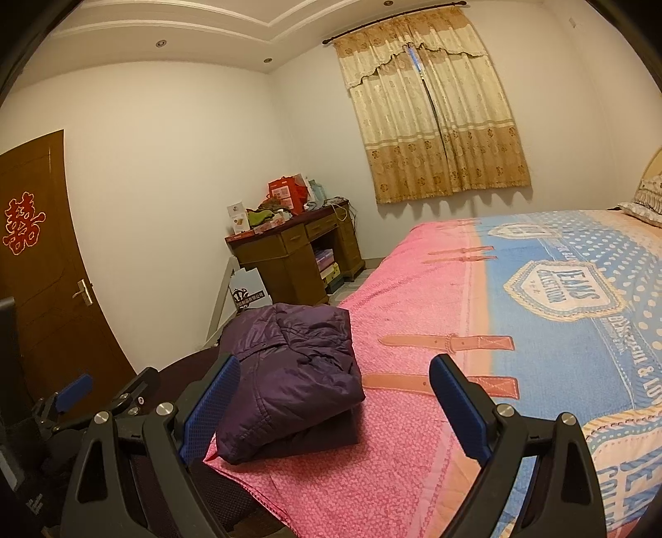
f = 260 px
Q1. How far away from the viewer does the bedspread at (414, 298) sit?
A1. From the lens, the bedspread at (414, 298) is about 0.59 meters away.

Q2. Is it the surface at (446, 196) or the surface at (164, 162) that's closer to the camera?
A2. Of the surface at (446, 196) and the surface at (164, 162), nearest the camera position is the surface at (164, 162).

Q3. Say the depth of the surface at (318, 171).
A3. Measured from the camera, the surface at (318, 171) is 2.42 meters away.

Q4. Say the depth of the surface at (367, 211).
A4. The estimated depth of the surface at (367, 211) from the camera is 2.35 meters.

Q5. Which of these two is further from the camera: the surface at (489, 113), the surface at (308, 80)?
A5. Between the surface at (489, 113) and the surface at (308, 80), the one lying at greater depth is the surface at (308, 80).

